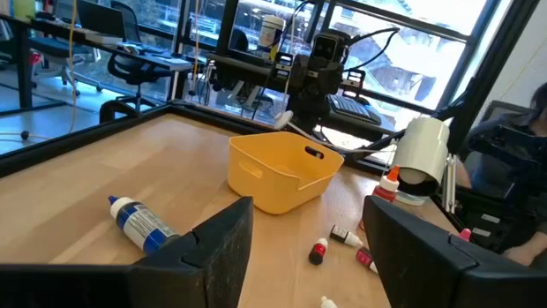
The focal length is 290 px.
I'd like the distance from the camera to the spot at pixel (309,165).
Approximately 0.58 metres
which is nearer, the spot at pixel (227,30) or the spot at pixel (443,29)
The spot at pixel (227,30)
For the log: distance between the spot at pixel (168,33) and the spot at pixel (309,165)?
Approximately 3.27 metres
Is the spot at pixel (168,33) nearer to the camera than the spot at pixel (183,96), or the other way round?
The spot at pixel (183,96)
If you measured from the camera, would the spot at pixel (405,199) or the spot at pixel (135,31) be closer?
The spot at pixel (405,199)
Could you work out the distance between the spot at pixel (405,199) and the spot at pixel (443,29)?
Approximately 3.21 metres
